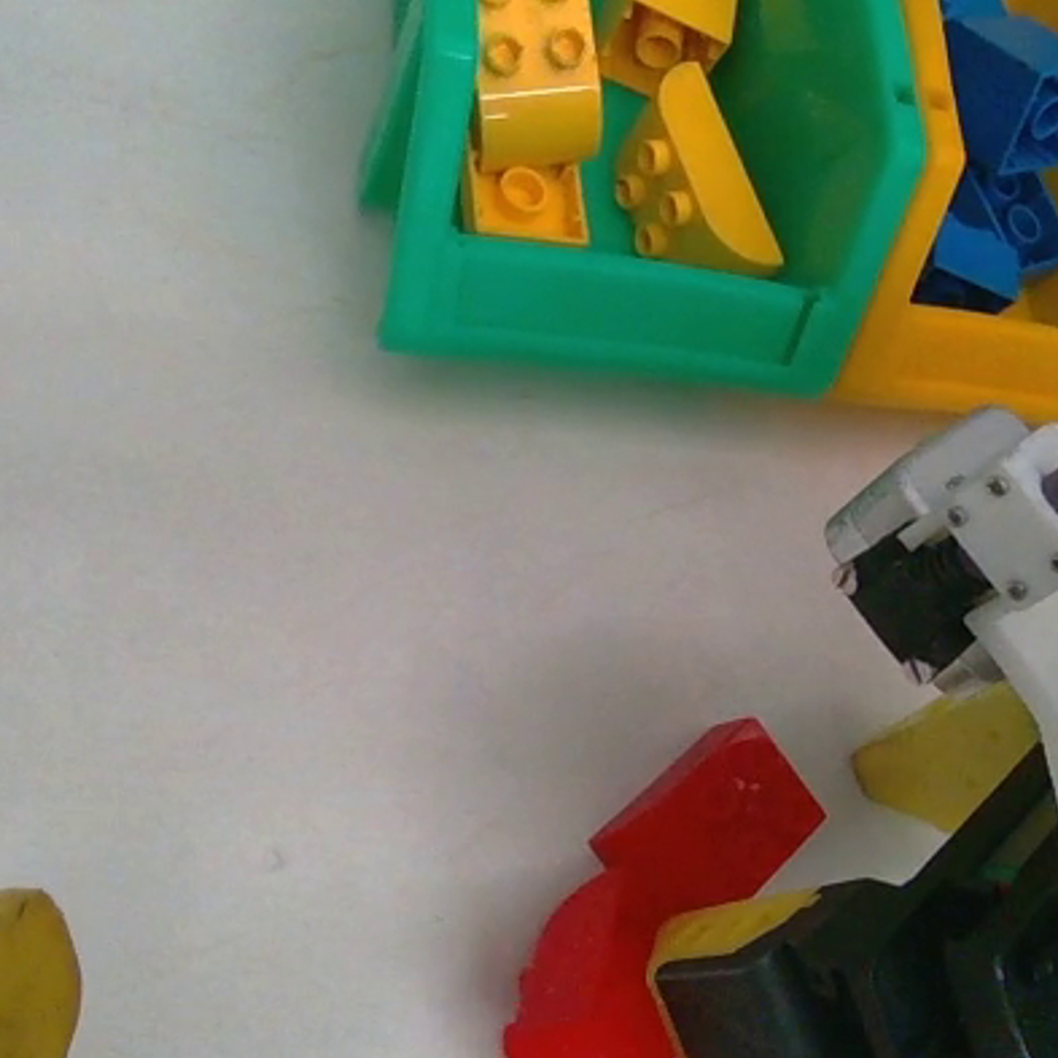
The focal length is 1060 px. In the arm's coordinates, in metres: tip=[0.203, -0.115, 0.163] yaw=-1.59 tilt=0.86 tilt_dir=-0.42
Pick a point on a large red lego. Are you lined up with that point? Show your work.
Large red lego: at (698, 843)
Where the gripper would land if lowered straight down: (305, 921)
Gap right in the image ≈ 0.085 m
Gap up in the image ≈ 0.017 m
Image right, in the arm's axes = (cos(yaw), sin(yaw)) = (cos(-1.59), sin(-1.59)) = (-0.019, -1.000)
Image up, in the arm's axes = (-sin(yaw), cos(yaw)) = (1.000, -0.019)
Move = gap right * image right + gap up * image up = 0.085 * (-0.019, -1.000) + 0.017 * (1.000, -0.019) = (0.015, -0.085) m
New position = tip + move = (0.203, -0.115) + (0.015, -0.085) = (0.218, -0.200) m
Length of the move = sqrt(0.015^2 + (-0.085)^2) = 0.086 m
Lined up (within 0.02 m)? 0.086 >= 0.02, so no
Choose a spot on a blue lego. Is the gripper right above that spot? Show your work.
Blue lego: at (1027, 84)
Where the gripper would land if lowered straight down: (305, 921)
Gap right in the image ≈ 0.179 m
Gap up in the image ≈ 0.229 m
Image right, in the arm's axes = (cos(yaw), sin(yaw)) = (cos(-1.59), sin(-1.59)) = (-0.019, -1.000)
Image up, in the arm's axes = (-sin(yaw), cos(yaw)) = (1.000, -0.019)
Move = gap right * image right + gap up * image up = 0.179 * (-0.019, -1.000) + 0.229 * (1.000, -0.019) = (0.226, -0.183) m
New position = tip + move = (0.203, -0.115) + (0.226, -0.183) = (0.429, -0.298) m
Length of the move = sqrt(0.226^2 + (-0.183)^2) = 0.291 m
Lined up (within 0.02 m)? 0.291 >= 0.02, so no
